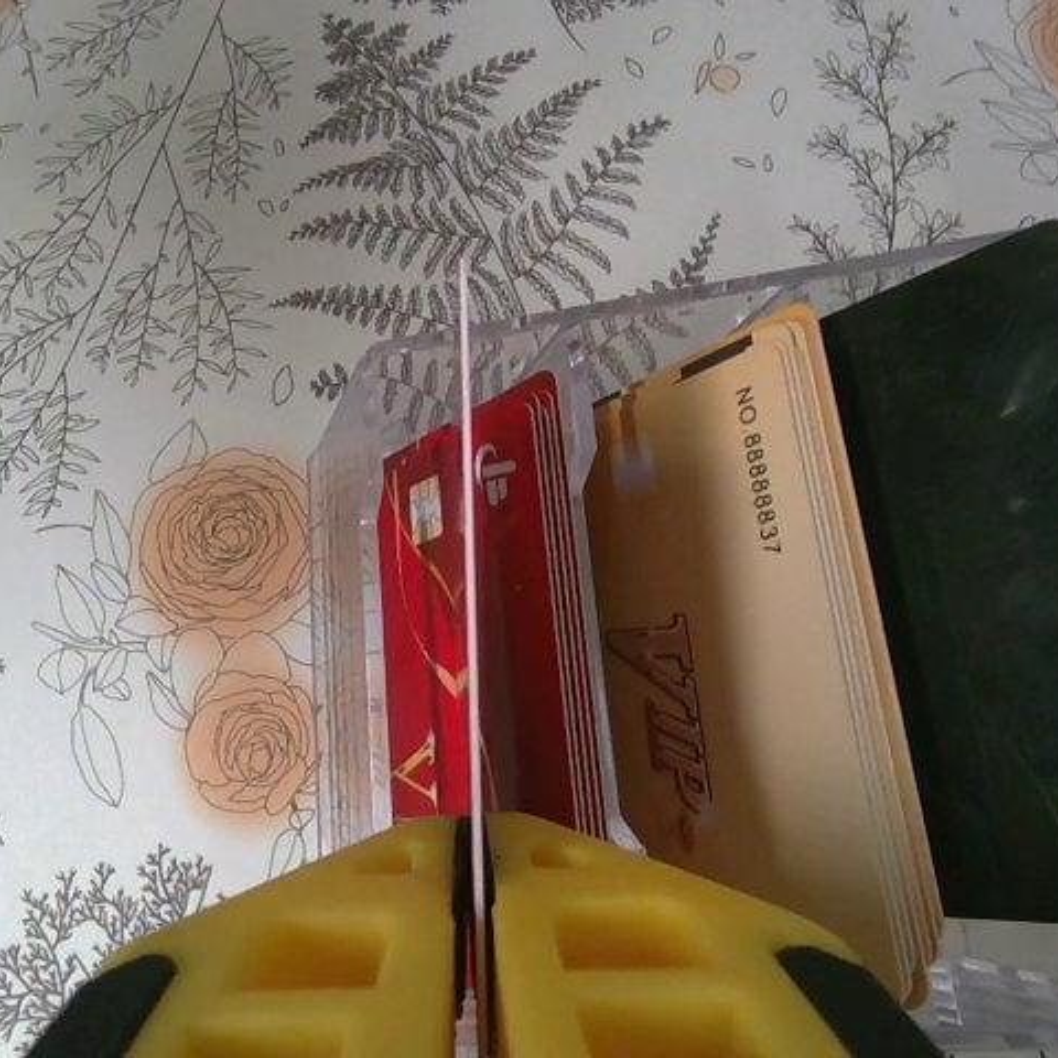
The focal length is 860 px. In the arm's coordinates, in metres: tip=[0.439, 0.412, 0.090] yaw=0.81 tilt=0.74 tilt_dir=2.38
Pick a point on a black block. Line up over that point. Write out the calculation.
Black block: pixel (1006, 574)
Spot straight below the gripper: (468, 833)
Offset right in the image ~ 0.070 m
Offset up in the image ~ 0.032 m
Image right, in the arm's axes = (cos(yaw), sin(yaw)) = (cos(0.81), sin(0.81)) = (0.689, 0.724)
Image up, in the arm's axes = (-sin(yaw), cos(yaw)) = (-0.724, 0.689)
Move = offset right * image right + offset up * image up = 0.070 * (0.689, 0.724) + 0.032 * (-0.724, 0.689) = (0.025, 0.073) m
Target = tip + move = (0.439, 0.412) + (0.025, 0.073) = (0.464, 0.485) m
Length of the move = sqrt(0.025**2 + 0.073**2) = 0.077 m
Lined up to begin with (within 0.02 m)? 0.077 >= 0.02, so no
